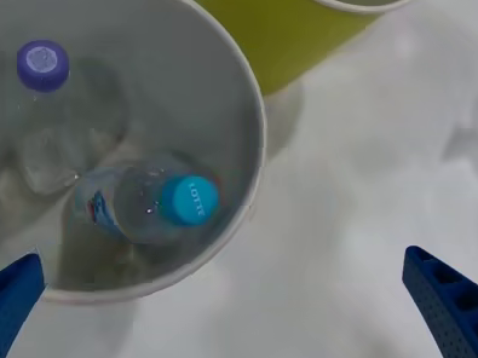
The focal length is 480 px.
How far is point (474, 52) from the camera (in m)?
0.75
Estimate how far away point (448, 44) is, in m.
0.73
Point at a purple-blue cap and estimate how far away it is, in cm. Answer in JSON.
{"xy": [42, 64], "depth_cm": 28.6}
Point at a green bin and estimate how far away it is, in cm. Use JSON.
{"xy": [278, 21], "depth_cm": 40.6}
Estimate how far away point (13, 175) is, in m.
0.45
